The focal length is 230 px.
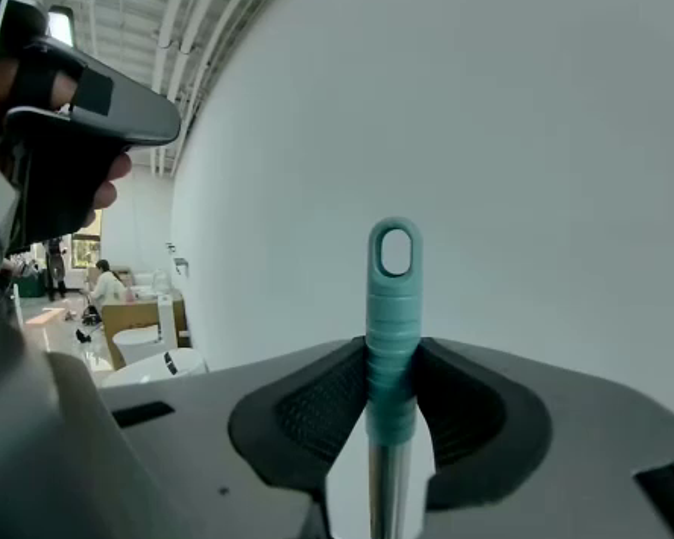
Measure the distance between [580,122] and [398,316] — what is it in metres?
0.236

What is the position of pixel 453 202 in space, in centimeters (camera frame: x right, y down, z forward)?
(12.2, -6.9, 21.3)

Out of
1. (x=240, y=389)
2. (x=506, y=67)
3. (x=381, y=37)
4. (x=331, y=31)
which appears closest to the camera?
(x=240, y=389)

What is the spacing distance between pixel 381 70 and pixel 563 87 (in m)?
0.260

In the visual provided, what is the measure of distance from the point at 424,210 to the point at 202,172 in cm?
158.2

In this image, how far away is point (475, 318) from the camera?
0.206 m

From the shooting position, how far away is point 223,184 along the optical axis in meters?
0.891

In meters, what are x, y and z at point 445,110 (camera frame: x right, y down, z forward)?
(0.120, -0.183, 0.202)

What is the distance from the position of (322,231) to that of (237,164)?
0.588 m

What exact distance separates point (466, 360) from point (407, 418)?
0.056 m

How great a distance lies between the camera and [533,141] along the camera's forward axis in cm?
14.1

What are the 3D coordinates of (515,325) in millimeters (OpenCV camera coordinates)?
(163, 61, 177)

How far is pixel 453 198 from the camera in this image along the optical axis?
8.35 inches

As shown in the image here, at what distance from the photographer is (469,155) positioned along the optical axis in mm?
191

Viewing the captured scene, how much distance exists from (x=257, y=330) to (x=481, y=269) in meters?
0.581

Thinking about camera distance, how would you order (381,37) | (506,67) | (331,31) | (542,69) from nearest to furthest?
1. (542,69)
2. (506,67)
3. (381,37)
4. (331,31)

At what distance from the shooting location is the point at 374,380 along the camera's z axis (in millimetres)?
109

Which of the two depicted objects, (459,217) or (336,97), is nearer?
(459,217)

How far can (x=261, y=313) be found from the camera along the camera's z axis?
1.960ft

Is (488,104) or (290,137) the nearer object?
(488,104)

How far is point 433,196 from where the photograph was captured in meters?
0.230

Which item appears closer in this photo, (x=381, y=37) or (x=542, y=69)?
(x=542, y=69)

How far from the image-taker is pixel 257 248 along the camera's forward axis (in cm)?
60.0
